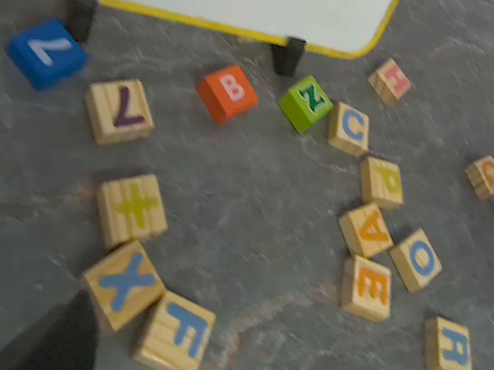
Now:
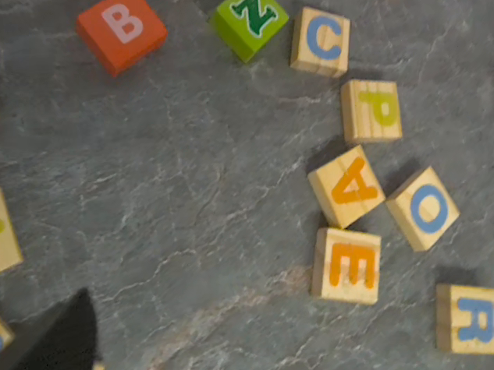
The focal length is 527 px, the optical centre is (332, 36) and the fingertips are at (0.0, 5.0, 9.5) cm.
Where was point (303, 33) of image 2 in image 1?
[340, 119]
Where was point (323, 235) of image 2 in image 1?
[351, 261]
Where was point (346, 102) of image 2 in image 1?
[365, 172]
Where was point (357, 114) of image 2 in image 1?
[374, 181]
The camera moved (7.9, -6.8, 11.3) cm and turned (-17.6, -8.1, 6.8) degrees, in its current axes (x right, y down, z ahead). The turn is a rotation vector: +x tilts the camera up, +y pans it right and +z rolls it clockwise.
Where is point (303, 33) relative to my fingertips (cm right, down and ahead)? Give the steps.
In image 1: (340, 119)
Lens distortion: small
Without the rotation = (340, 119) rotated by (17.6, 8.1, -6.8) degrees = (416, -50)
Disparity in x = 416 - 303 = 113 px
Pixels from centre = 416 - 332 = 84 px
Depth = (focal length * move right - pixels from centre * move ahead) / disparity = (527 * 7.9 - 84 * 11.3) / 113 = (4163.3 - 949.2) / 113 = 3214.1 / 113 = 28.4 cm
Right of the camera = (x - centre x) * depth / focal length = (303 - 332) * 28.4 / 527 = -1.6 cm
Down from the camera = (y - centre y) * depth / focal length = (33 - 36) * 28.4 / 527 = -0.2 cm
From the fingertips = (right, down, depth) - fingertips = (-1.6, -0.2, 28.4) - (0.0, 5.0, 9.5) = (-1.6, -5.2, 18.9) cm
Would the fingertips close on that exact spot? no
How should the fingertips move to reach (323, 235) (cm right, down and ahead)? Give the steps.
In image 1: (351, 261)
Lens distortion: small
Without the rotation = (351, 261) rotated by (17.6, 8.1, -6.8) degrees = (438, 81)
Disparity in y = 81 - 235 = -154 px
Pixels from centre = 81 - 36 = 45 px
Depth = (focal length * move down - pixels from centre * move ahead) / disparity = (527 * (-6.8) - 45 * 11.3) / (-154) = (-3583.6 - 508.5) / (-154) = -4092.1 / (-154) = 26.6 cm
Right of the camera ~ -0.4 cm
Down from the camera ~ 9.4 cm
From the fingertips = (right, down, depth) - fingertips = (-0.4, 9.4, 26.6) - (0.0, 5.0, 9.5) = (-0.4, 4.4, 17.1) cm
Would the fingertips close on that exact spot? no
